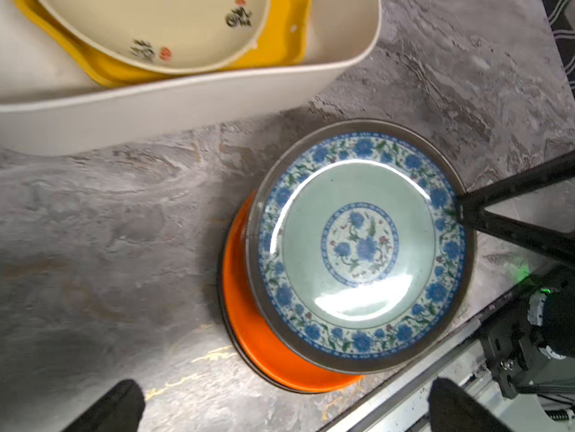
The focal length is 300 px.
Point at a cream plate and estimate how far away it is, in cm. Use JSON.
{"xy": [180, 21], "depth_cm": 22.1}
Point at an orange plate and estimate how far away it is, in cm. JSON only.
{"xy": [280, 363], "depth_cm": 20.1}
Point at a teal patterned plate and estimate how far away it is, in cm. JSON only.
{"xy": [361, 247], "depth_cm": 20.0}
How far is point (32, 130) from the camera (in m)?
0.14
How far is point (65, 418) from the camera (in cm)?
16.9
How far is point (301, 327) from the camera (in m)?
0.18
